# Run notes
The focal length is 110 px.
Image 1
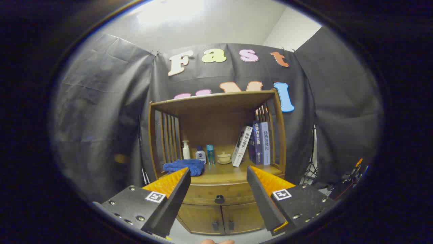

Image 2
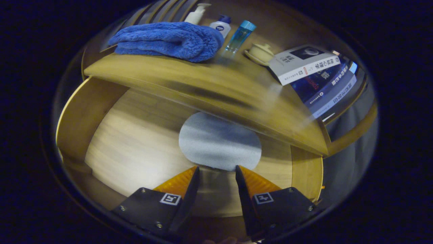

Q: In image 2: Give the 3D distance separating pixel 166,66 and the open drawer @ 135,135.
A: 13.1 cm
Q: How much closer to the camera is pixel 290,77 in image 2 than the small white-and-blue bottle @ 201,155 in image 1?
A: 49.4 cm
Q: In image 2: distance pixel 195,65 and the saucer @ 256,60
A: 22.6 cm
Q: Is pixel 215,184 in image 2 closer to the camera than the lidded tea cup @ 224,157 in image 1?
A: yes
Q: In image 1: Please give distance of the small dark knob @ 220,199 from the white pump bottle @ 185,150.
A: 43.6 cm
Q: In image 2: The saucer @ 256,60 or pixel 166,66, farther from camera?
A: the saucer @ 256,60
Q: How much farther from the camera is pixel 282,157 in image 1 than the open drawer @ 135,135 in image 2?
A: 22.9 cm
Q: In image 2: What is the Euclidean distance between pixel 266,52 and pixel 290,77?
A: 10.8 cm
